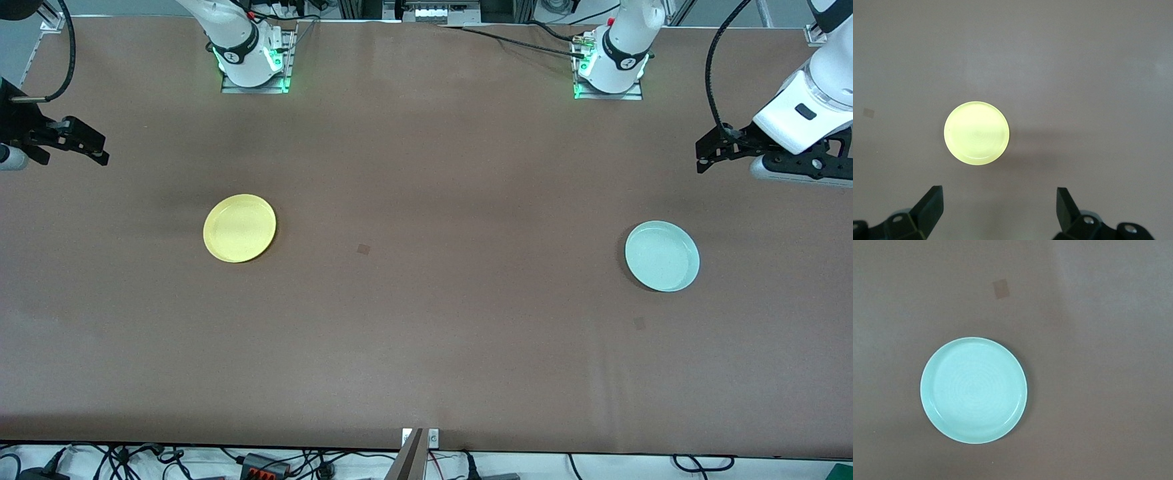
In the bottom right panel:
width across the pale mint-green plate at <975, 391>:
18.7 centimeters.
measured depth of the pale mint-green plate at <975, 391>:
57.3 centimeters.
